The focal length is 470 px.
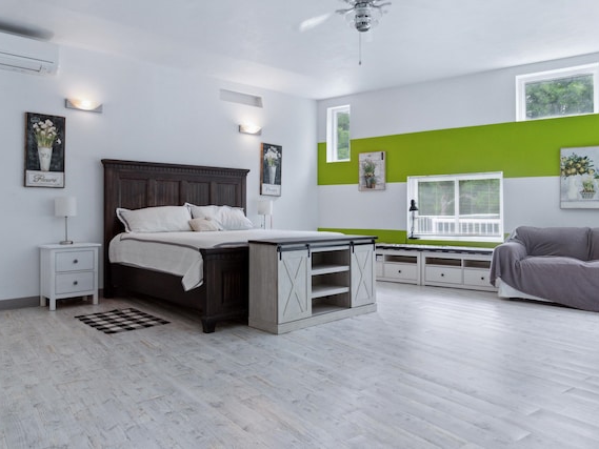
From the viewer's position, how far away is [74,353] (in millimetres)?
3392

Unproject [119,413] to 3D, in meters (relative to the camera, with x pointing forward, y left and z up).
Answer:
(2.38, 0.93, -0.98)

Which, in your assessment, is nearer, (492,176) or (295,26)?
(295,26)

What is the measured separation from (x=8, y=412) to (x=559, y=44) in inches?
241

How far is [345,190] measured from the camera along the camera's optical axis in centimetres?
799

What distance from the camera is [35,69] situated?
4811mm

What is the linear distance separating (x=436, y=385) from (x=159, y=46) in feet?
15.3

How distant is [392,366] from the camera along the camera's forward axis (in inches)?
124

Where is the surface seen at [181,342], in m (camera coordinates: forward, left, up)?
(3.72, 0.95, -0.95)

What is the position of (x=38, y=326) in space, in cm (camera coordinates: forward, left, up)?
(419, 238, -93)

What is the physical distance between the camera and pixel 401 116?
7.26 metres

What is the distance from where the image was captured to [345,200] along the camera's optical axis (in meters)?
7.99

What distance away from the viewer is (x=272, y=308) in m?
3.97

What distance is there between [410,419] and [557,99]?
5.21 metres

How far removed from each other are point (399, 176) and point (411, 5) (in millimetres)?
3354

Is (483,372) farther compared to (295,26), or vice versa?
(295,26)

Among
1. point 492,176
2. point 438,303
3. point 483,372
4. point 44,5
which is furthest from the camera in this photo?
point 492,176

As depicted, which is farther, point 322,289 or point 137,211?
point 137,211

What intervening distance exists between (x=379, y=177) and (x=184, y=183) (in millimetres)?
3129

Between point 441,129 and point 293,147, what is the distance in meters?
2.43

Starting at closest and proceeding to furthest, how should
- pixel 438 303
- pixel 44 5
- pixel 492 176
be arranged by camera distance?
pixel 44 5, pixel 438 303, pixel 492 176

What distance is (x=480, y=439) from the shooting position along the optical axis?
83.9 inches

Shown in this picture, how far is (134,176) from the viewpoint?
18.9 feet
